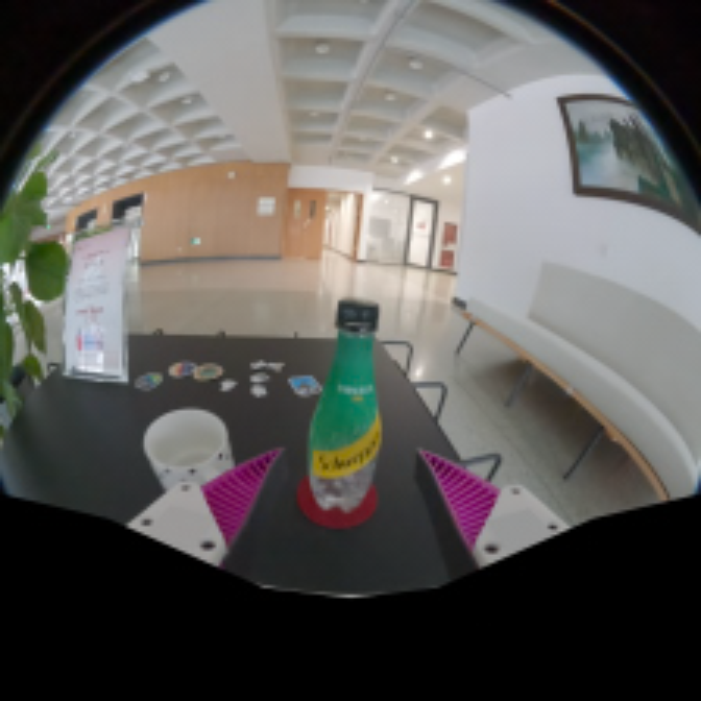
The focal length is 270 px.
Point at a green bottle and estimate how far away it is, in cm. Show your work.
Location: (345, 430)
Edge pixels: (317, 406), (377, 406)
Span in pixels = 377 - 317 = 60 px
True span: about 4.5 cm
Distance = focal length * true span / span in pixels = 270 * 4.5 / 60 = 20.2 cm
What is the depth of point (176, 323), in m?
1.97
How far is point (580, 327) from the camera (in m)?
1.24
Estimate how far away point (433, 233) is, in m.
6.78
